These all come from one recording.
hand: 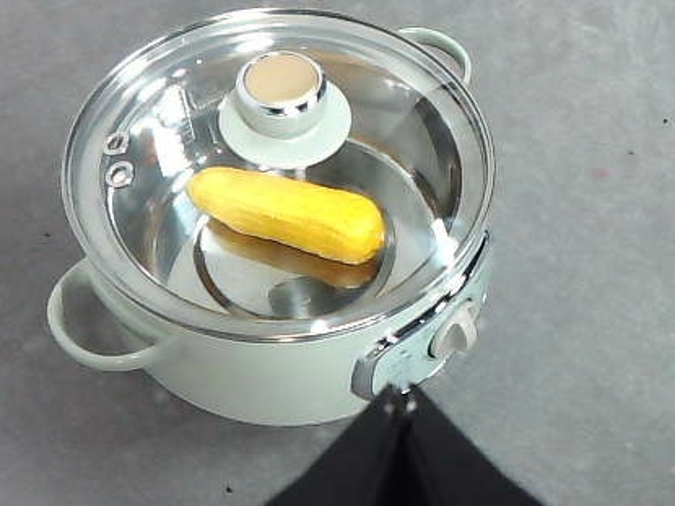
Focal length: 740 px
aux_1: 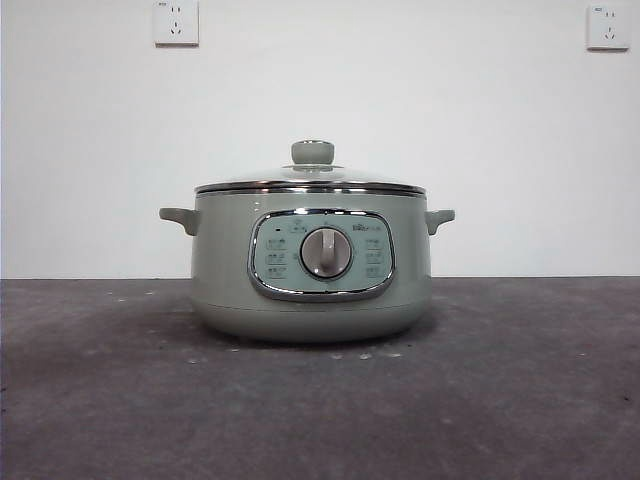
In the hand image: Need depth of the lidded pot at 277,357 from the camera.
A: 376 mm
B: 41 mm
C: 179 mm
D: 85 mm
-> A
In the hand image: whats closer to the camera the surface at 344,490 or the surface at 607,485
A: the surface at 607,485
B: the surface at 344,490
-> B
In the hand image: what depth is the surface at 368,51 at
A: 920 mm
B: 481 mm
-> B
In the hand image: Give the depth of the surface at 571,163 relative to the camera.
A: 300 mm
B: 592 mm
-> B
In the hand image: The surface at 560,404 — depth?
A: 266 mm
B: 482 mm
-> B
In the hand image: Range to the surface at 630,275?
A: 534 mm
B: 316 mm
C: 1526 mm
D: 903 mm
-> A
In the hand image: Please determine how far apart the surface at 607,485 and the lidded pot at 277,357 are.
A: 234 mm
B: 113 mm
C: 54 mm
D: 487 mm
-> A
